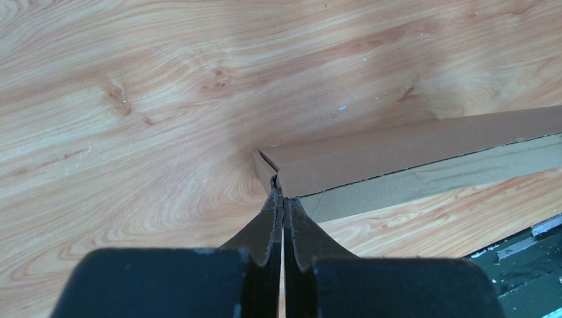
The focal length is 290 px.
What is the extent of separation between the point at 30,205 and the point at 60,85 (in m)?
0.11

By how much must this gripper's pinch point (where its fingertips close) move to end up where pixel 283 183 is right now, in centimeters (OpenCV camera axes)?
(0.0, -0.6, -0.7)

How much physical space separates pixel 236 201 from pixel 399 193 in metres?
0.17

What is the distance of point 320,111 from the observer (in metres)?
0.29

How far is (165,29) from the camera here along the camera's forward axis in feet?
0.83

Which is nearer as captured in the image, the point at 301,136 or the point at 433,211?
the point at 301,136

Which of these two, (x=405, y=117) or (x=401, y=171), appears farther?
(x=405, y=117)

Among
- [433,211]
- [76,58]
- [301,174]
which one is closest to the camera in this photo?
[301,174]

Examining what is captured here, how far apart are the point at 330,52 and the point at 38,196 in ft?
0.98

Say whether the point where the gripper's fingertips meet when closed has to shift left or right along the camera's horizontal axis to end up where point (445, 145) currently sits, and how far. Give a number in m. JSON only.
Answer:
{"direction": "right", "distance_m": 0.091}

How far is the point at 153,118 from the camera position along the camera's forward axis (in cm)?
26.0

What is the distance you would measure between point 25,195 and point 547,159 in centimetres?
39.6

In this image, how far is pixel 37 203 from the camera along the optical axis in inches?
9.88

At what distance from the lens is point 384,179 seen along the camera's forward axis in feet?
0.50

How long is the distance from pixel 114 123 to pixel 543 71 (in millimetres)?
463

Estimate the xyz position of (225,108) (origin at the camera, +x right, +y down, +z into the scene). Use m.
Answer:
(-0.057, -0.050, 0.271)

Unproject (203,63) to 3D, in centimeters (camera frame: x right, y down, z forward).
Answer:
(-7.6, -9.1, 26.3)

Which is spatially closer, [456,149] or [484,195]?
[456,149]

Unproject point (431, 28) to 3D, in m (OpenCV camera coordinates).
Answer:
(0.153, -0.141, 0.299)

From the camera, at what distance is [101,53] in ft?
0.81

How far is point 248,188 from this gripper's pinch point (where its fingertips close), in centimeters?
13.8

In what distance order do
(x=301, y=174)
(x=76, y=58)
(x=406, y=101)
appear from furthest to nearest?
(x=406, y=101), (x=76, y=58), (x=301, y=174)

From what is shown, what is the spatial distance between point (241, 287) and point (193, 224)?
0.26 meters

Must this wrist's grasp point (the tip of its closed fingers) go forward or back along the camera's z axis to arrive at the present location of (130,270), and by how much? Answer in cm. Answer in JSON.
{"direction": "back", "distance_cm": 11.8}

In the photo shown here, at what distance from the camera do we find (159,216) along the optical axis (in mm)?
271

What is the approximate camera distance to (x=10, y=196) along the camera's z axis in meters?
0.25

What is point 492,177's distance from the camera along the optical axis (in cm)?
16.6
